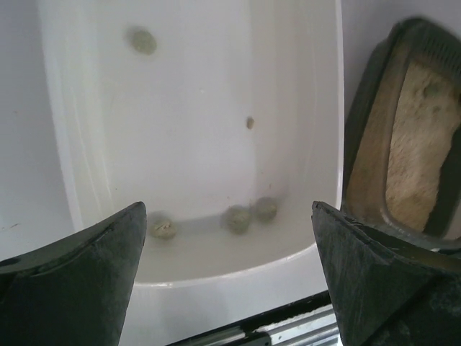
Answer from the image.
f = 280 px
Moving forward 30 cm along where it's aimed, does the hand stay short of the white tub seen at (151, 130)?
A. Yes
B. No
B
Do you need to move left to be aligned with the white tub?
A. Yes
B. No
A
